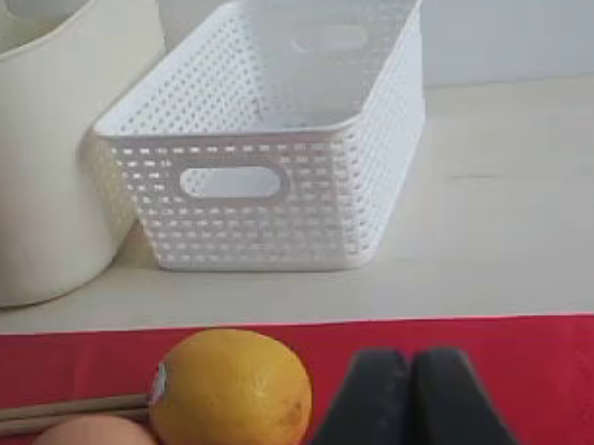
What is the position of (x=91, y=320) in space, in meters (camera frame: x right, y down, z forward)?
(-0.105, 0.050, 0.515)

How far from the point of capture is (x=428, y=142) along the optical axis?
61.3 cm

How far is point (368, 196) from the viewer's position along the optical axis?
49.9 centimetres

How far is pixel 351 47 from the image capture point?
65.6 centimetres

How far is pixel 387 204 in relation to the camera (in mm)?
537

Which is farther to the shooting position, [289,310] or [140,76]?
[140,76]

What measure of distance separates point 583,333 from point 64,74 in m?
0.284

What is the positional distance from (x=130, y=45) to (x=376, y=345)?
252 millimetres

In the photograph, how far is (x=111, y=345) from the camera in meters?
0.483

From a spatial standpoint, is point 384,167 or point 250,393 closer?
point 250,393

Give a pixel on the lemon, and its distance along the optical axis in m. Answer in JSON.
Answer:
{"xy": [233, 401], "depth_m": 0.368}

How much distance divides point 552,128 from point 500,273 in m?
0.161

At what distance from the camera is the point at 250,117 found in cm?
68.0

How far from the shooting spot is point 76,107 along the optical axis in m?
0.510

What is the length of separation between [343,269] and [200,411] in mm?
158

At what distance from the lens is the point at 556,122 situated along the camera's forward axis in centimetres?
60.6

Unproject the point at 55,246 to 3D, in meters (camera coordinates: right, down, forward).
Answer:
(-0.127, 0.012, 0.526)

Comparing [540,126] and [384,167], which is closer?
[384,167]
